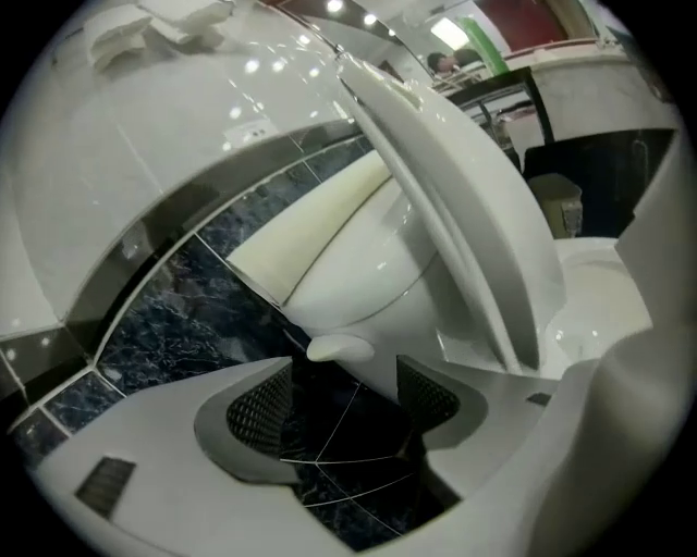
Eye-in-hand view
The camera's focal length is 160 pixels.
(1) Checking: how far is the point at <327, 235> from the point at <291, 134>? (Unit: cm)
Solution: roughly 24.1 centimeters
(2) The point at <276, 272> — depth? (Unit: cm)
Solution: roughly 15.5 centimeters
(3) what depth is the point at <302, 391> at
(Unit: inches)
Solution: roughly 9.2 inches
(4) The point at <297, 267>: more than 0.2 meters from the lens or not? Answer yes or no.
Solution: no
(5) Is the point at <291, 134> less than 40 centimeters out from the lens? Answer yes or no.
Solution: yes
